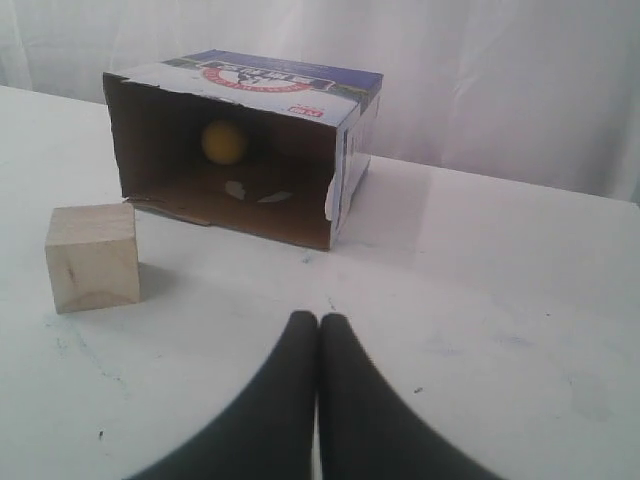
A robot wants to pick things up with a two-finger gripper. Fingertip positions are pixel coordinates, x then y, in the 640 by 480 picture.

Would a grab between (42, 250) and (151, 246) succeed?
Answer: Yes

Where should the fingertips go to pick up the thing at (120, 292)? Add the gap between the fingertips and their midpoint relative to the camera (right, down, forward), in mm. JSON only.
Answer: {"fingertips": [[39, 260], [152, 250]], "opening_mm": 82, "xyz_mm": [-178, 30, 401]}

